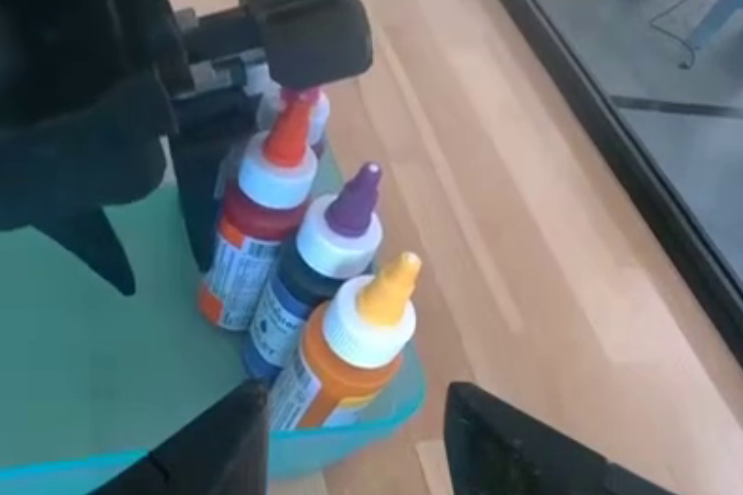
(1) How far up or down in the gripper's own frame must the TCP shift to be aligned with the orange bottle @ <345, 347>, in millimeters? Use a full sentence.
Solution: The up/down move of the end effector in its own frame that lines it up with the orange bottle @ <345, 347> is 22 millimeters down.
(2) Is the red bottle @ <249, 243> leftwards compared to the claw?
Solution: Yes.
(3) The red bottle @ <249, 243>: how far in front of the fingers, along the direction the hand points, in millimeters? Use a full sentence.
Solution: For the fingertips to be even with the red bottle @ <249, 243>, the arm must advance 136 millimeters.
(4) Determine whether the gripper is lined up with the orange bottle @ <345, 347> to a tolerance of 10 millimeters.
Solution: No.
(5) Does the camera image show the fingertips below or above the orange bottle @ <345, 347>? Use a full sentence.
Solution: In the camera image, the fingertips are below the orange bottle @ <345, 347>.
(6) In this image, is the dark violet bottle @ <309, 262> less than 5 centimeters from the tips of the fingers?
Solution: No.
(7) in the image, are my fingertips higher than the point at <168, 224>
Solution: No.
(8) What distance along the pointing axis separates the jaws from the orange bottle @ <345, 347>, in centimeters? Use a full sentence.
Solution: The forward offset of the orange bottle @ <345, 347> from the gripper's fingertips along the tool axis is 8.4 centimeters.
